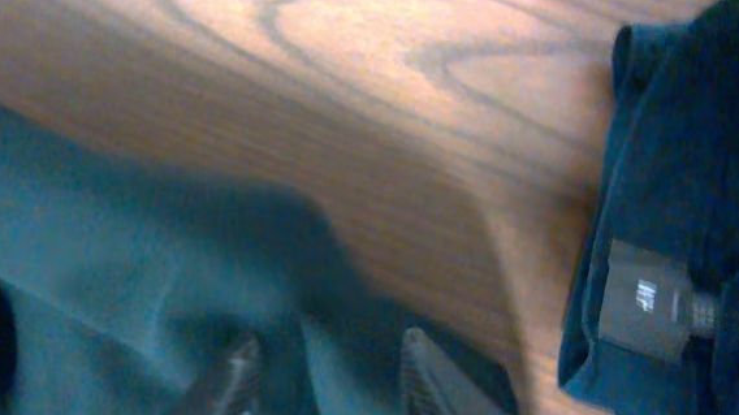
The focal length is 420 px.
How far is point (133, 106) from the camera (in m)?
0.26
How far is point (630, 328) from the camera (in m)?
0.16
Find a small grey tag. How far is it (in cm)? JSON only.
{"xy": [648, 290], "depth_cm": 16.1}
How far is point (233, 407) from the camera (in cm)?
7.5
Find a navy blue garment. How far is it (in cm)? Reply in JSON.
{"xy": [674, 181], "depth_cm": 16.5}
